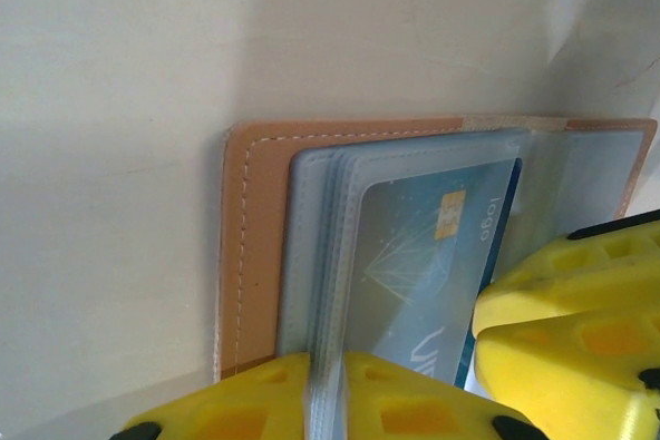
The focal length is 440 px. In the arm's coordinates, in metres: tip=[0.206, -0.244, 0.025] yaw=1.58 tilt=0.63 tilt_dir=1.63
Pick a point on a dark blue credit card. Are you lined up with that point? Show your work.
Dark blue credit card: pixel (418, 267)
Where the gripper would land if lowered straight down: (325, 374)
Error right in the image ≈ 0.024 m
Error up in the image ≈ 0.018 m
Image right, in the arm's axes = (cos(yaw), sin(yaw)) = (cos(1.58), sin(1.58)) = (-0.009, 1.000)
Image up, in the arm's axes = (-sin(yaw), cos(yaw)) = (-1.000, -0.009)
Move = error right × image right + error up × image up = 0.024 × (-0.009, 1.000) + 0.018 × (-1.000, -0.009) = (-0.018, 0.024) m
New position = tip + move = (0.206, -0.244) + (-0.018, 0.024) = (0.188, -0.220) m
Distance to move = √((-0.018)² + 0.024²) = 0.030 m
Lined up (within 0.02 m)? 0.030 ≥ 0.02, so no
